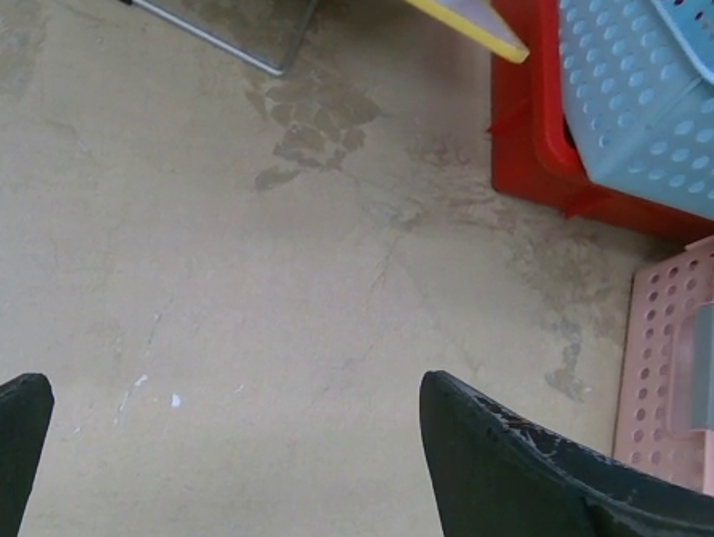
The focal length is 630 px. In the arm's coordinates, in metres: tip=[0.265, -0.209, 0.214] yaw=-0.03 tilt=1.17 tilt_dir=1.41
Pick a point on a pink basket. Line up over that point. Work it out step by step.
Pink basket: pixel (695, 401)
Going straight down, the gripper lands at: (134, 444)
Offset right in the image ≈ 0.314 m
Offset up in the image ≈ 0.024 m
Image right, in the arm's axes = (cos(yaw), sin(yaw)) = (cos(-0.03), sin(-0.03)) = (1.000, -0.030)
Image up, in the arm's axes = (-sin(yaw), cos(yaw)) = (0.030, 1.000)
Move = offset right × image right + offset up × image up = 0.314 × (1.000, -0.030) + 0.024 × (0.030, 1.000) = (0.315, 0.015) m
Target = tip + move = (0.265, -0.209) + (0.315, 0.015) = (0.580, -0.194) m
Distance to move = √(0.315² + 0.015²) = 0.315 m
Lined up to begin with (within 0.02 m)? 0.315 ≥ 0.02, so no
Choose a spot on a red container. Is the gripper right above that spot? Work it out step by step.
Red container: pixel (535, 161)
Going straight down, the gripper lands at: (134, 444)
Offset right in the image ≈ 0.240 m
Offset up in the image ≈ 0.180 m
Image right, in the arm's axes = (cos(yaw), sin(yaw)) = (cos(-0.03), sin(-0.03)) = (1.000, -0.030)
Image up, in the arm's axes = (-sin(yaw), cos(yaw)) = (0.030, 1.000)
Move = offset right × image right + offset up × image up = 0.240 × (1.000, -0.030) + 0.180 × (0.030, 1.000) = (0.245, 0.173) m
Target = tip + move = (0.265, -0.209) + (0.245, 0.173) = (0.510, -0.036) m
Distance to move = √(0.245² + 0.173²) = 0.300 m
Lined up (within 0.02 m)? 0.300 ≥ 0.02, so no
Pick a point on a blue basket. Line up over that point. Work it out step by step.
Blue basket: pixel (666, 28)
Going straight down, the gripper lands at: (134, 444)
Offset right in the image ≈ 0.241 m
Offset up in the image ≈ 0.203 m
Image right, in the arm's axes = (cos(yaw), sin(yaw)) = (cos(-0.03), sin(-0.03)) = (1.000, -0.030)
Image up, in the arm's axes = (-sin(yaw), cos(yaw)) = (0.030, 1.000)
Move = offset right × image right + offset up × image up = 0.241 × (1.000, -0.030) + 0.203 × (0.030, 1.000) = (0.247, 0.196) m
Target = tip + move = (0.265, -0.209) + (0.247, 0.196) = (0.512, -0.013) m
Distance to move = √(0.247² + 0.196²) = 0.315 m
Lined up to begin with (within 0.02 m)? 0.315 ≥ 0.02, so no
